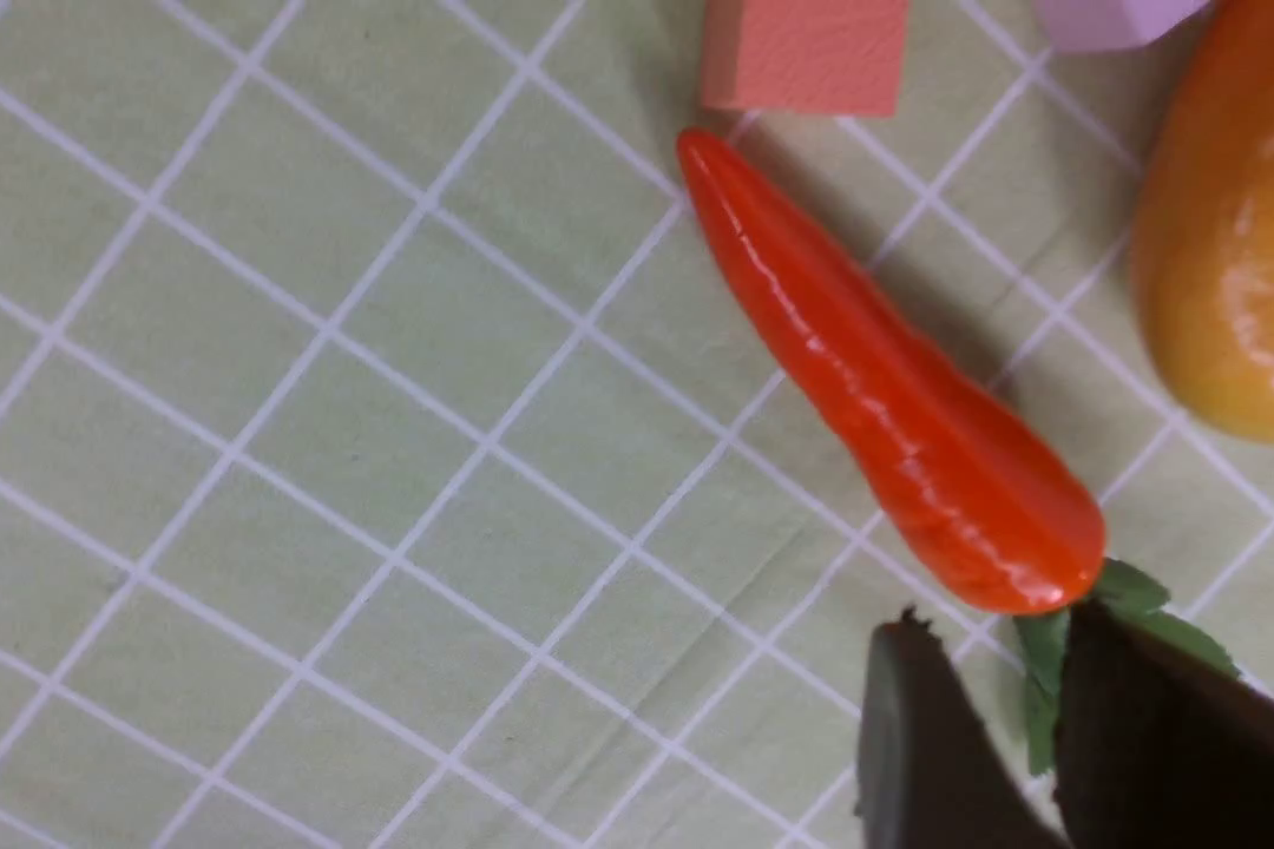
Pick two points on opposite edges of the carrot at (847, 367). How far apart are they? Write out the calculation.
True size: about 12.8 cm
Edges: (697, 217), (1079, 598)
Size in the image = sqrt((1079 - 697)^2 + (598 - 217)^2) = 540 px
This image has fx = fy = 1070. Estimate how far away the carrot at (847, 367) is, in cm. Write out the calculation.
Distance from the camera = focal length * true size / size in the image = 1070 * 12.8 / 540 = 25.4 cm
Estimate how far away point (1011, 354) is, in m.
0.289
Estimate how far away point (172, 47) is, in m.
0.242
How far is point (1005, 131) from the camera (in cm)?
27.6
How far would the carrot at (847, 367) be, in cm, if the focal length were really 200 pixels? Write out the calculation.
Distance from the camera = focal length * true size / size in the image = 200 * 12.8 / 540 = 4.7 cm
